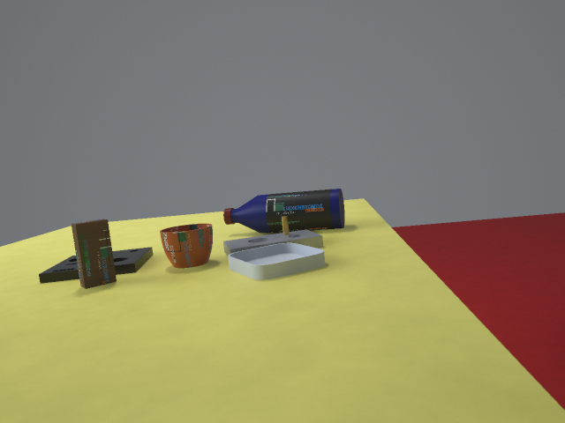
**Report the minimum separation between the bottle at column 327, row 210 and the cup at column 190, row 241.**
0.16 m

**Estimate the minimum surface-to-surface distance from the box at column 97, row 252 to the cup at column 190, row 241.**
0.07 m

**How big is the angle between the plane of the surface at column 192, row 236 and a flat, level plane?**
87°

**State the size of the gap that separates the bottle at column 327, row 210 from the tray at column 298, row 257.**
0.16 m

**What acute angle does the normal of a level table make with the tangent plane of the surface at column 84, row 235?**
0°

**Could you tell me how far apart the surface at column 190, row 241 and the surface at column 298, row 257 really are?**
0.16 m

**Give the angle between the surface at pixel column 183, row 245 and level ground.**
82°

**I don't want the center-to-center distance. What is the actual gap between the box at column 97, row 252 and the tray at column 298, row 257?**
0.14 m

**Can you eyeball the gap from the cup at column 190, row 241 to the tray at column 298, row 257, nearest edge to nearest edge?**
0.04 m

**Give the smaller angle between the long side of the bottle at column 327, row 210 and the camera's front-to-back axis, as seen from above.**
76°

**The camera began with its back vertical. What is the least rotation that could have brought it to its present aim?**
7°

